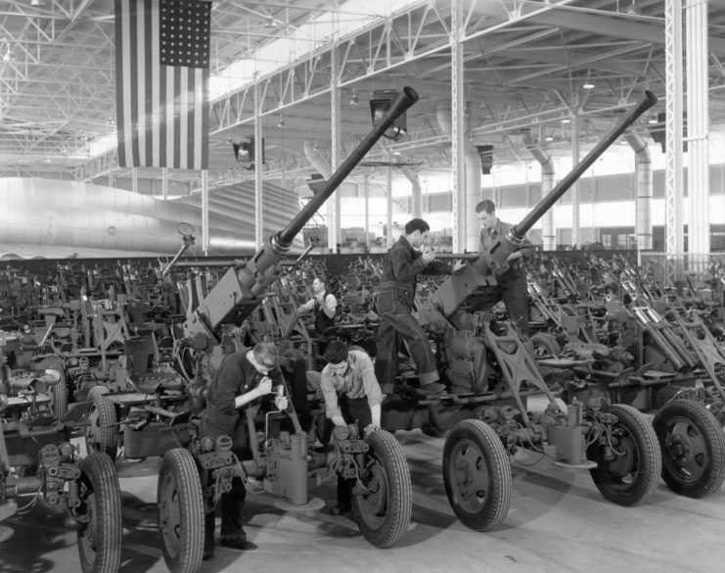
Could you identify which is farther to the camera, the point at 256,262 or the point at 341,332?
the point at 341,332

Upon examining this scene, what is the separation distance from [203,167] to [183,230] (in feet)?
17.1

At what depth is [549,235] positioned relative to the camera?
116ft

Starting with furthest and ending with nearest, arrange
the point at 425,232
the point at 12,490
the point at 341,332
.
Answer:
the point at 341,332 > the point at 425,232 > the point at 12,490

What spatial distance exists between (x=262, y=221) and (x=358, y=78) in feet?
30.6

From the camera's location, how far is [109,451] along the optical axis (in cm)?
685

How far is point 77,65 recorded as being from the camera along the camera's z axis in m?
29.9

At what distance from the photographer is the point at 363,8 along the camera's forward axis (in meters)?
21.9

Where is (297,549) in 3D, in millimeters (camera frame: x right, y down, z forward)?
(-426, 1729, 5641)

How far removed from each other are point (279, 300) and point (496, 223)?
16.6ft

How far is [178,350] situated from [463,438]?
281cm

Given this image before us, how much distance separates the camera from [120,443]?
6988mm

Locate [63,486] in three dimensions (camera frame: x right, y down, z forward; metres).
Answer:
(-1.73, 1.16, 4.96)

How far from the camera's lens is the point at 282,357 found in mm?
6355

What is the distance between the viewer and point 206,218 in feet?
104

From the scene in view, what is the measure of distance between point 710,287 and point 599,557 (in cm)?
1052

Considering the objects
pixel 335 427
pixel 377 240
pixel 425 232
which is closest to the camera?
pixel 335 427

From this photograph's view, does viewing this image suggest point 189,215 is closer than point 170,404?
No

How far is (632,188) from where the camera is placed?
47812 millimetres

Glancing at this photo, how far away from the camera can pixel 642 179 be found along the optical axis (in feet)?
111

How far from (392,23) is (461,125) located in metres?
4.88

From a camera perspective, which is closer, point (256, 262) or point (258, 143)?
point (256, 262)

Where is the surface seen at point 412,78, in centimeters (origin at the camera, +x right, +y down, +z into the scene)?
(164, -681, 2809)
